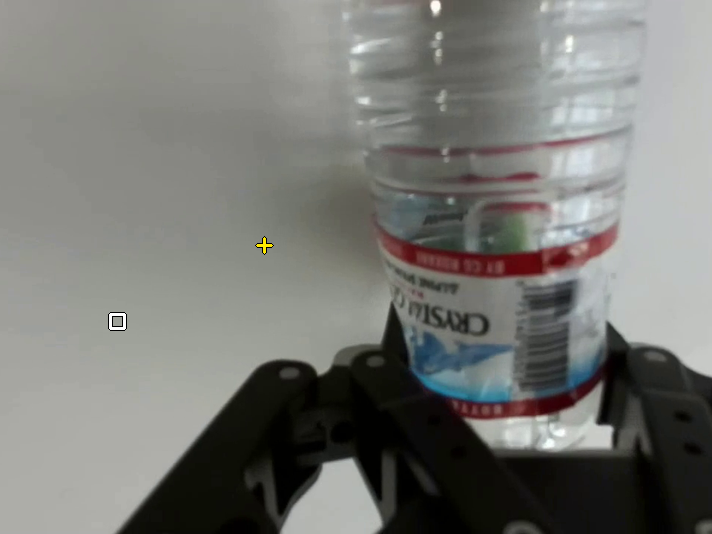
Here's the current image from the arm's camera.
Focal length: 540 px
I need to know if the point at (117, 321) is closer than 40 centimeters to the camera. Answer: Yes
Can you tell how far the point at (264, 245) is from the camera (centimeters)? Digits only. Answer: 18.8
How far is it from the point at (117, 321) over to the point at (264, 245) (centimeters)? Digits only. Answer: 6.4
